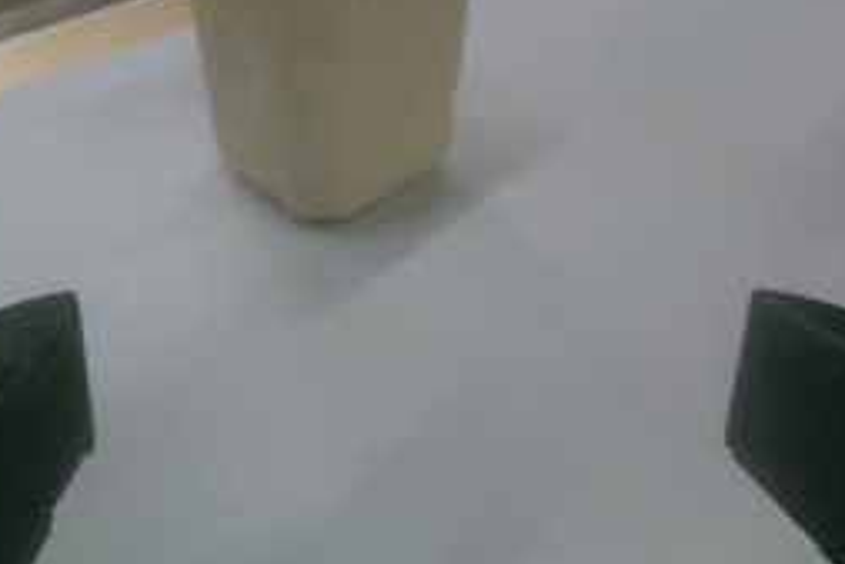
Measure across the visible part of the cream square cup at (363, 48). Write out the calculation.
Actual span ~ 9.5 cm
Edges: (202, 48), (462, 48)
Span in pixels = 462 - 202 = 260 px
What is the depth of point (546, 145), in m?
0.324
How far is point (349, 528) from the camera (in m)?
0.197
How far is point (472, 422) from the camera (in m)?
0.221
